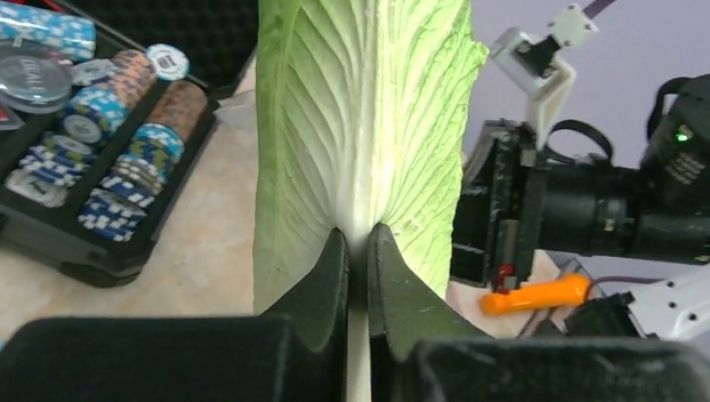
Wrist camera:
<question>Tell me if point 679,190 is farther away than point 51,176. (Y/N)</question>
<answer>N.</answer>
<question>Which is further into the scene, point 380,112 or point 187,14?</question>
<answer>Point 187,14.</answer>
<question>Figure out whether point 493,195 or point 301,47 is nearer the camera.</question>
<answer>Point 301,47.</answer>
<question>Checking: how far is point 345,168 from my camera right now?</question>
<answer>139 millimetres.</answer>
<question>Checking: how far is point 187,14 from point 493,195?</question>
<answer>374 millimetres.</answer>
